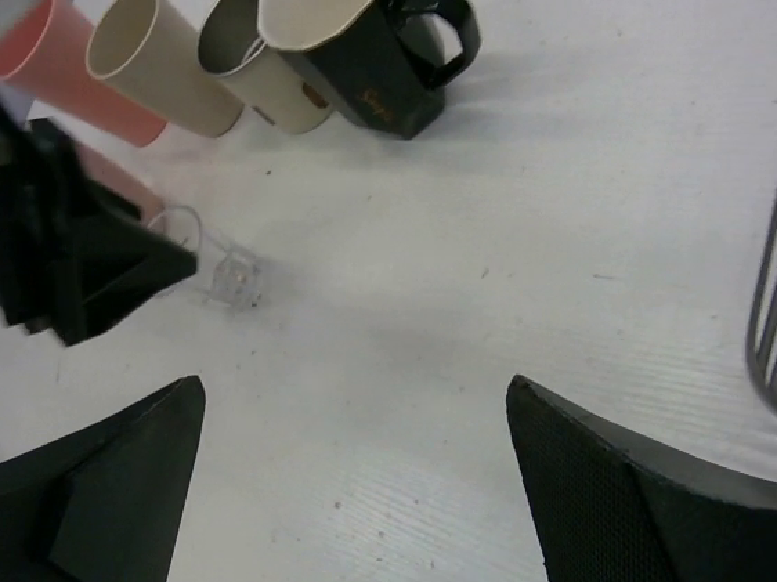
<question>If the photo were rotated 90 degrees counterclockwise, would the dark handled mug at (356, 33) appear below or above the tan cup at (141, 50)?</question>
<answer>Above</answer>
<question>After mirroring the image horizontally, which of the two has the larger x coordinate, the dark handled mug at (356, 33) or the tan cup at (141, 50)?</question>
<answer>The tan cup</answer>
